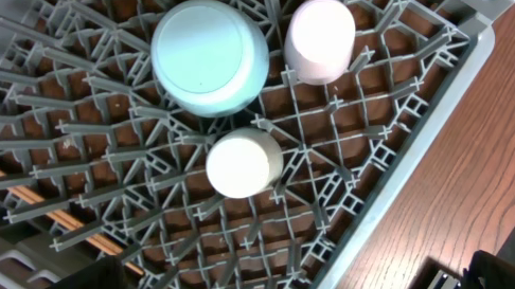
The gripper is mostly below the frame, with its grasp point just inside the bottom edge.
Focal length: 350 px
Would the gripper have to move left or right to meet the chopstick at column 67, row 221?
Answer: left
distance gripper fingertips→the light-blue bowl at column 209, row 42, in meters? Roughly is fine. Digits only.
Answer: 0.27
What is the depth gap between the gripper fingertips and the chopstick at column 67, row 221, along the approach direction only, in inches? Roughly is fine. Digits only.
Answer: 11
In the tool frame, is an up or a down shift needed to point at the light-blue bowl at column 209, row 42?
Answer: up
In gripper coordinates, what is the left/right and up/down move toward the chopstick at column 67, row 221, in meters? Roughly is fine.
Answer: 0.27 left; 0.17 down
